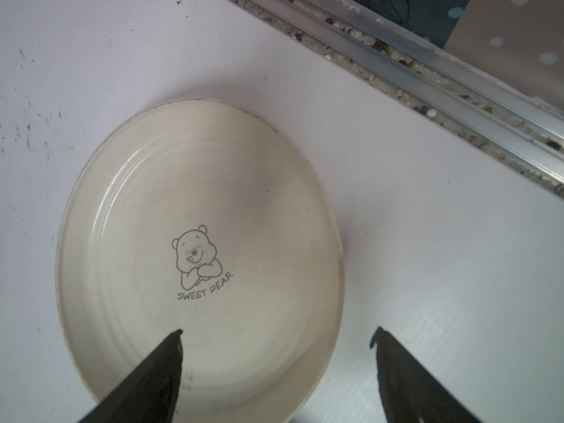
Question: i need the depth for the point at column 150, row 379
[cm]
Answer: 7.0

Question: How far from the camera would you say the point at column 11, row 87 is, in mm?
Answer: 233

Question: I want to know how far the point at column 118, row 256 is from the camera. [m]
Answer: 0.188

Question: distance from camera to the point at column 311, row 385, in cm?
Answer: 12.5

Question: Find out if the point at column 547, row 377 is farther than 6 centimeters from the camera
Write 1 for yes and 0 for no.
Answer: 1

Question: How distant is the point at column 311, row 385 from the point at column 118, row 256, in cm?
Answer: 16.6

